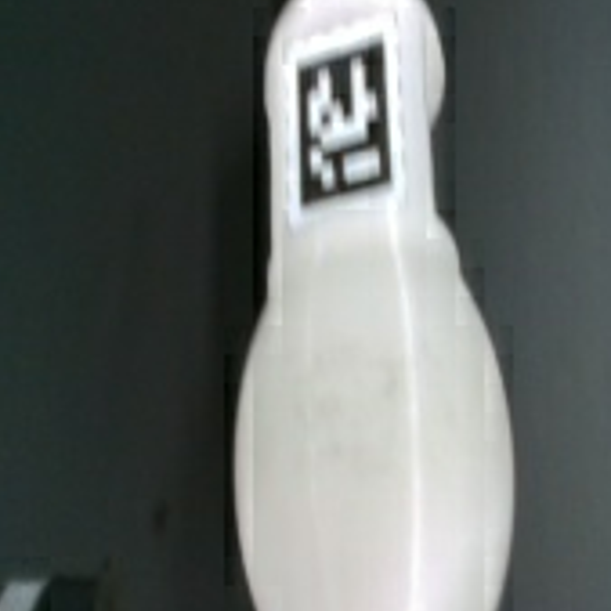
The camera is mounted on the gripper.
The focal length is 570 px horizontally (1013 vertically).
**Which is nearer in depth, the point at (547, 294) or the point at (327, 236)?**
point at (327, 236)

**Give me the direct distance from the point at (142, 48) to the point at (547, 294). Use centimeters. Roughly is fine. Just the number.**
12

**If you stretched a string from the point at (106, 233) straight to the point at (327, 236), how long would it be (centimeters)? Roughly is fine. Just the number.**
8

**What distance separates the point at (341, 471) from the camera (centimeters)? Roughly is fine. Just the number.**
10

**What's the depth to the point at (106, 233) (centimeters)? Roughly is fine. Just the number.**
16

